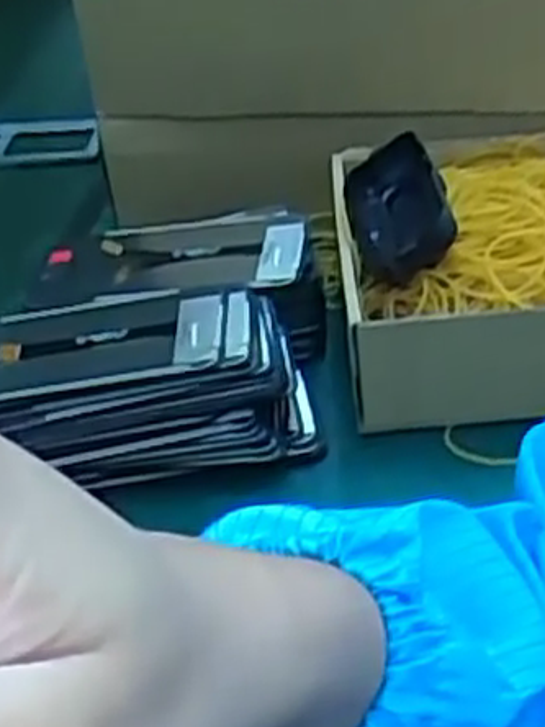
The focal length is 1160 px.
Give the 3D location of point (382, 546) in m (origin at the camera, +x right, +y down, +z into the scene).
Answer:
(0.026, 0.044, 0.277)

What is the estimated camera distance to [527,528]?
14.06 inches

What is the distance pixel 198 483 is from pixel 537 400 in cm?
17.9

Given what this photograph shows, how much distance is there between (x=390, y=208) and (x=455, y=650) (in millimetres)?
424

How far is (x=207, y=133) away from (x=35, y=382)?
0.259m

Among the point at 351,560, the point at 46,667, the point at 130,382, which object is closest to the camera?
the point at 46,667

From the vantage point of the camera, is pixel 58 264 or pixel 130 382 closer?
pixel 130 382

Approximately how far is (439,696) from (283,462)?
0.333 metres

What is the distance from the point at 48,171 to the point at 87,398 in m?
0.441

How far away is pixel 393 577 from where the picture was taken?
0.271 m

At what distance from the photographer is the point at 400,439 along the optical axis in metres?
0.608

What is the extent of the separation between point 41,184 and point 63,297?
34.3 cm

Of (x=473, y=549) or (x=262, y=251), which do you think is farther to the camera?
(x=262, y=251)

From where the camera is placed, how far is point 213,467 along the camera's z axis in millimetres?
584

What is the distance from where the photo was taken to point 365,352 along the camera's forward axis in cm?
57.9

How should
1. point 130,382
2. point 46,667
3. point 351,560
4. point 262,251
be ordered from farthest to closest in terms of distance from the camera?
point 262,251, point 130,382, point 351,560, point 46,667

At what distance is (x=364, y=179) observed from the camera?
669mm

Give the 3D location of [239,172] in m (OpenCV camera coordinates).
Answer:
(-0.022, -0.126, 0.773)

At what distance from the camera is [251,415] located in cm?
58.2

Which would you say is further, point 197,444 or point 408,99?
point 408,99

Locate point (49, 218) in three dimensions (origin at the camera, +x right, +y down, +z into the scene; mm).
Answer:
(-183, -119, 960)

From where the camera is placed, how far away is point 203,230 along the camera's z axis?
67.5 centimetres

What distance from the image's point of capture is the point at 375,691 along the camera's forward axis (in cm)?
25.6
